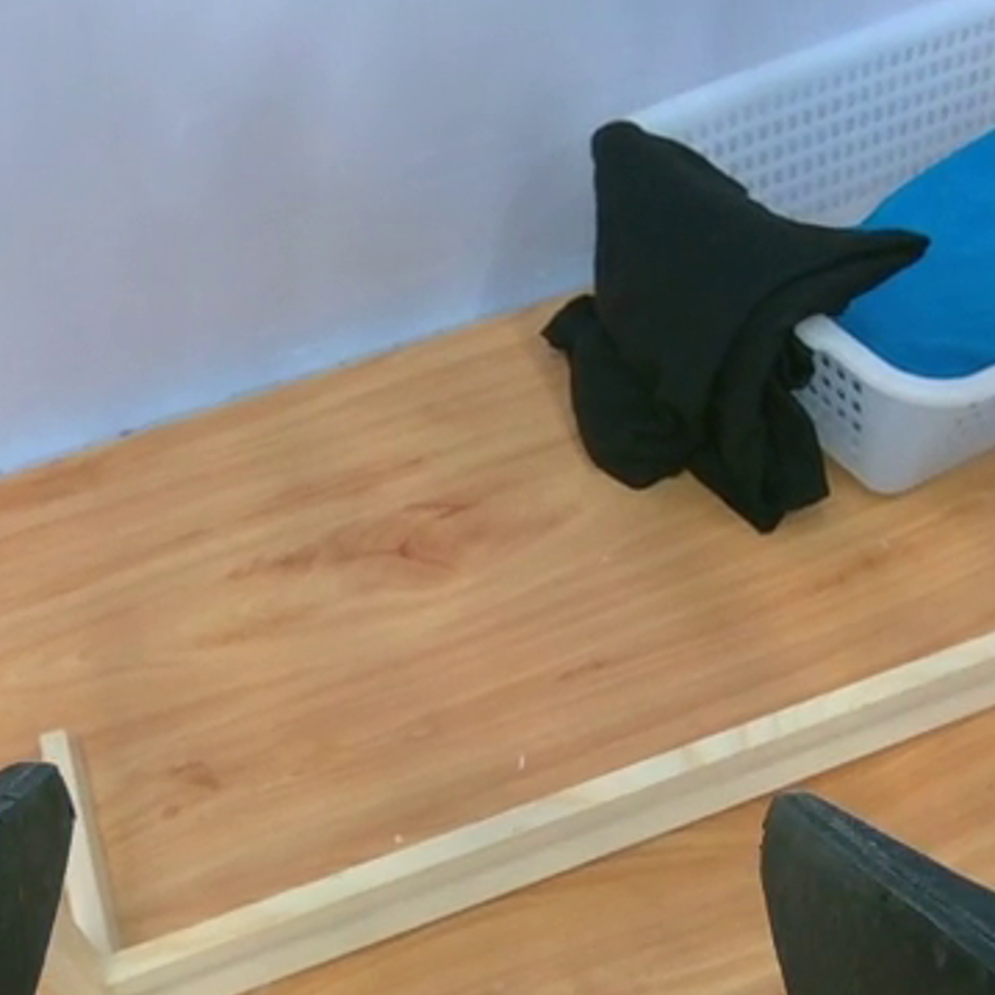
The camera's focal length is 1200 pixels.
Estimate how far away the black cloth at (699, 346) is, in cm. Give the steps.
Real span ~ 14.5 cm
Opposite edges: (645, 487), (756, 203)
Span in the image = sqrt((756 - 645)**2 + (487 - 203)**2) = 305 px
Depth = focal length * real span / span in the image = 1200 * 14.5 / 305 = 57.0 cm
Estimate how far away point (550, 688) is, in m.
0.551
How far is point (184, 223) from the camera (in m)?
0.621
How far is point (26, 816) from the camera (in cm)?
13.6
